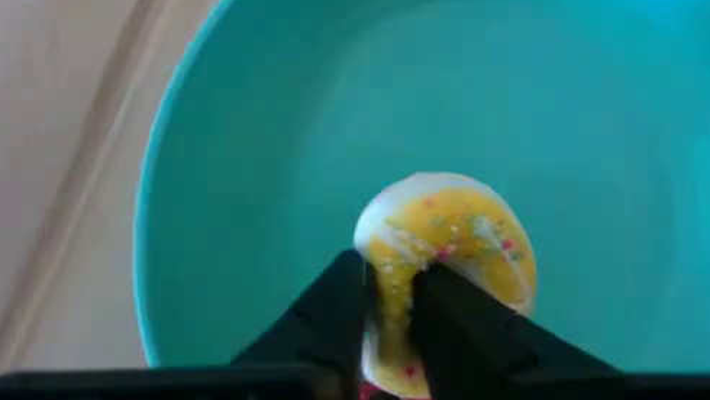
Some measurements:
Question: What is the depth value of the spot at pixel (x=199, y=328)?
Answer: Around 12.8 centimetres

Question: The spot at pixel (x=163, y=296) to the spot at pixel (x=255, y=103), how far?
Answer: Around 6.0 centimetres

Question: In terms of distance from the camera, by what margin does the spot at pixel (x=600, y=97) exceed the spot at pixel (x=163, y=296)?
Answer: Around 5.9 centimetres

Question: Guess how far the spot at pixel (x=87, y=13) is from the lens.
Answer: Around 13.3 centimetres

Question: What's the distance from my viewpoint to the spot at pixel (x=620, y=125)?
Answer: Around 18.4 centimetres

Question: how far is the spot at pixel (x=87, y=13) from the spot at pixel (x=600, y=97) in real life
Answer: Around 18.0 centimetres

Question: The spot at pixel (x=255, y=103) or the spot at pixel (x=441, y=347), which one's closer?
Answer: The spot at pixel (x=441, y=347)

Question: How far would I have to move to get from the spot at pixel (x=199, y=328) to the spot at pixel (x=620, y=125) in a straight line?
Answer: Around 17.0 centimetres

